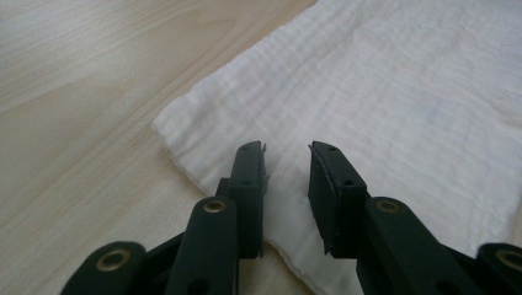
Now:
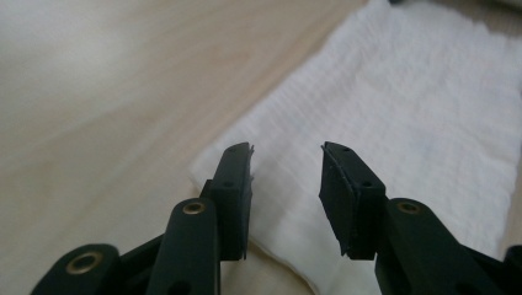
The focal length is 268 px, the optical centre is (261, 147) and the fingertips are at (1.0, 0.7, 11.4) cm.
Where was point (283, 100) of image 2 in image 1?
[268, 52]
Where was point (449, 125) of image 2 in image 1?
[460, 89]
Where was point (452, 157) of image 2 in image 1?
[460, 123]
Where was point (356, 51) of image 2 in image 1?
[356, 5]
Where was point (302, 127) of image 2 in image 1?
[287, 83]
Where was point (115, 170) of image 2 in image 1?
[75, 147]
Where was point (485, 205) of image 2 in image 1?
[497, 177]
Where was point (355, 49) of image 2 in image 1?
[355, 4]
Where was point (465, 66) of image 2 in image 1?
[484, 29]
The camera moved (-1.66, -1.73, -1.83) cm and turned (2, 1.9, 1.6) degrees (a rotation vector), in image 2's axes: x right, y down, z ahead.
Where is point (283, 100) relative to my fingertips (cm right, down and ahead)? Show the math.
Match in image 1: (268, 52)
Lens distortion: small
With the camera's turn undone = (268, 52) rotated by (-2, -1.9, -1.6) degrees = (257, 62)
Parallax in y = 62 − 100 = -38 px
Pixels from centre = 62 − 147 = -85 px
Depth = (focal length × move down − pixels from centre × move ahead) ÷ parallax = (268 × (-1.73) − (-85) × (-1.83)) ÷ (-38) = (-463.64 − 155.55) ÷ (-38) = -619.19 ÷ (-38) = 16.3 cm
Right of the camera = (x − centre x) × depth ÷ focal length = (283 − 261) × 16.3 ÷ 268 = 1.3 cm
Down from the camera = (y − centre y) × depth ÷ focal length = (100 − 147) × 16.3 ÷ 268 = -2.9 cm
Offset = (right, down, depth) − fingertips = (1.3, -2.9, 16.3) − (1.0, 0.7, 11.4) = (0.3, -3.6, 4.9) cm
If I closed now, would that point be between the fingertips? no
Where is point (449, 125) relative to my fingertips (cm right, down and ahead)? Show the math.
Match in image 1: (460, 89)
Lens distortion: small
With the camera's turn undone = (460, 89) rotated by (-2, -1.9, -1.6) degrees = (444, 95)
Parallax in y = 95 − 125 = -30 px
Pixels from centre = 95 − 147 = -52 px
Depth = (focal length × move down − pixels from centre × move ahead) ÷ parallax = (268 × (-1.73) − (-52) × (-1.83)) ÷ (-30) = (-463.64 − 95.16) ÷ (-30) = -558.8 ÷ (-30) = 18.6 cm
Right of the camera ≈ 13.2 cm
Down from the camera ≈ -1.5 cm
Offset = (right, down, depth) − fingertips = (13.2, -1.5, 18.6) − (1.0, 0.7, 11.4) = (12.2, -2.2, 7.2) cm
If I closed now, would that point be between the fingertips? no
